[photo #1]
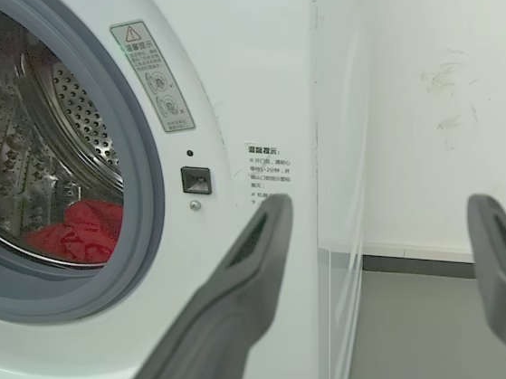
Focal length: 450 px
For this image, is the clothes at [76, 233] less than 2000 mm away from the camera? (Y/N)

Y

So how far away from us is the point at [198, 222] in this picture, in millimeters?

394 mm

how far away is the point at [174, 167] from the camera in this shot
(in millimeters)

379 mm

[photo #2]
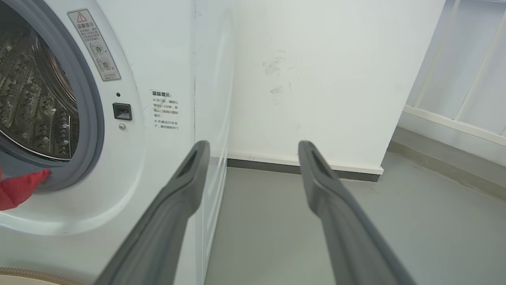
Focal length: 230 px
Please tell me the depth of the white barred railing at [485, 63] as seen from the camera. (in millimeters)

1103 mm

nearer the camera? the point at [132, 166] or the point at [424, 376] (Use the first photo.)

The point at [132, 166]

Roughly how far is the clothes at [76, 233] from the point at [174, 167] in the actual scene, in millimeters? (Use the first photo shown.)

380 mm

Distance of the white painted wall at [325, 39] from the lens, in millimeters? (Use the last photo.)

777 mm

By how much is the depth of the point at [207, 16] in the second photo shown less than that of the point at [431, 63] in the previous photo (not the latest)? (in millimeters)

535 mm

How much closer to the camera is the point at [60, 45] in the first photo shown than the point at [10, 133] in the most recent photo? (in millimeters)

78 mm

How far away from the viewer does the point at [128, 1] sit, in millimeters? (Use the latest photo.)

216 mm

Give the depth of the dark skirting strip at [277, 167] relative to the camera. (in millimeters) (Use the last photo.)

1006 mm

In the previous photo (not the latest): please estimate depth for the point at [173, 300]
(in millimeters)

439 mm

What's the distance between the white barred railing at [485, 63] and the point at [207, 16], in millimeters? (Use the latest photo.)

1520 mm

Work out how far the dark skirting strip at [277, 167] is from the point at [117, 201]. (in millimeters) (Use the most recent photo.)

719 mm

